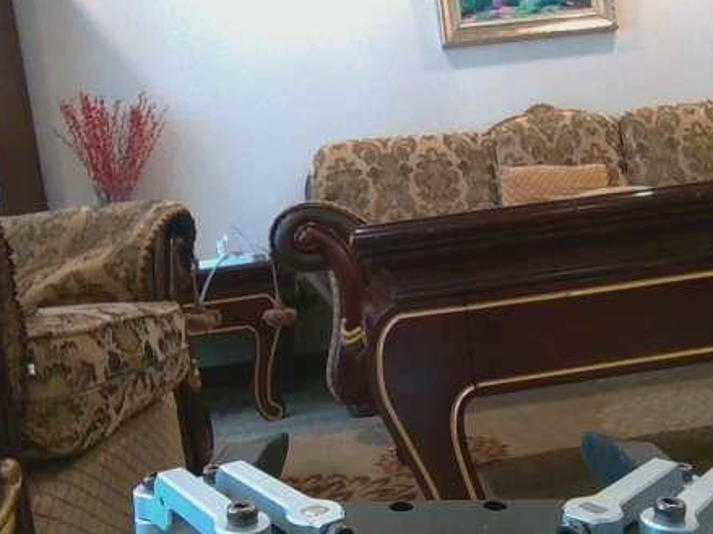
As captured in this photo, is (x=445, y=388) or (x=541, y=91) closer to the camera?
(x=445, y=388)

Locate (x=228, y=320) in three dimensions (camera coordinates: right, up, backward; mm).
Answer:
(-398, -170, -2035)

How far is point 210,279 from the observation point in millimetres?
2046

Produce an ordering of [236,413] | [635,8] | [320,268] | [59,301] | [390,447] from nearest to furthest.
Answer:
1. [59,301]
2. [390,447]
3. [320,268]
4. [236,413]
5. [635,8]

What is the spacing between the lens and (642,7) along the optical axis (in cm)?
289.9

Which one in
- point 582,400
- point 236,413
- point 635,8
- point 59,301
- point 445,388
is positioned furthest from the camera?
point 635,8

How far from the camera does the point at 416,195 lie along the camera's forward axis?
2.568 m

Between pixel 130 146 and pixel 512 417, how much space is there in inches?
77.92

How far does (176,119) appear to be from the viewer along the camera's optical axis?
2.885 meters

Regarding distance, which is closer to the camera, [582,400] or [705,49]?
[582,400]

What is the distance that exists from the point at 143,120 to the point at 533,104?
1.714 m

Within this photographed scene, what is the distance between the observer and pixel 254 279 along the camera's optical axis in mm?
2044

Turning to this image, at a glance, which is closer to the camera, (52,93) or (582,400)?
(582,400)

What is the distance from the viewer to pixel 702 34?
9.503 ft

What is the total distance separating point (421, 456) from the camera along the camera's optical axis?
0.744 meters

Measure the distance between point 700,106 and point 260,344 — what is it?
2.062m

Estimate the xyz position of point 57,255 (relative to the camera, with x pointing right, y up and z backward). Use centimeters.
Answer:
(-61.4, 2.1, -136.6)

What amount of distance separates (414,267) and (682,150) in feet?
7.482

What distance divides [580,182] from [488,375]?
1947 mm

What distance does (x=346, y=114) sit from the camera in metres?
2.893

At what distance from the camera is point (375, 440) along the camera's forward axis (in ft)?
5.460

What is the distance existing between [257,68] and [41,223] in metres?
1.665

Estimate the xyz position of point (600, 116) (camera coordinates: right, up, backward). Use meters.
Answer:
(1.033, 0.639, -2.682)
